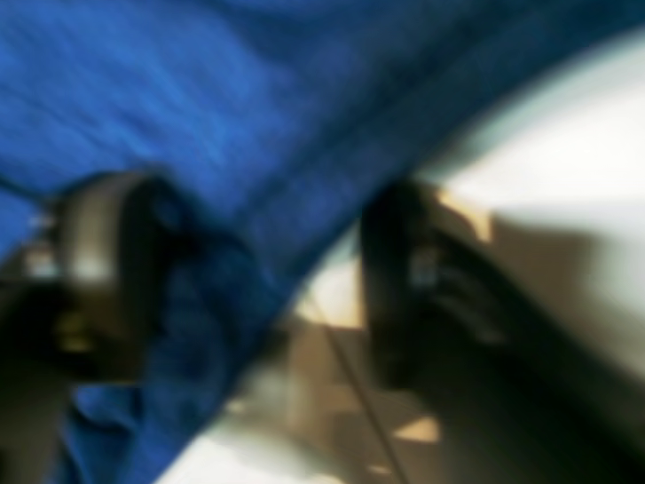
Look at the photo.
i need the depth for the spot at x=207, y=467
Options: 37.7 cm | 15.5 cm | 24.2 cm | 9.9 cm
15.5 cm
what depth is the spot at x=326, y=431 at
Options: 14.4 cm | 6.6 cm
14.4 cm
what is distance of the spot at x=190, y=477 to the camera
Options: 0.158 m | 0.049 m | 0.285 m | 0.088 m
0.158 m
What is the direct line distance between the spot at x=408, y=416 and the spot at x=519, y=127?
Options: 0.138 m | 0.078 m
0.078 m
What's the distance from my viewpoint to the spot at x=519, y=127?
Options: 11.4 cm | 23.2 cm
11.4 cm
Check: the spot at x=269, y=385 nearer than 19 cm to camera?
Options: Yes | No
Yes
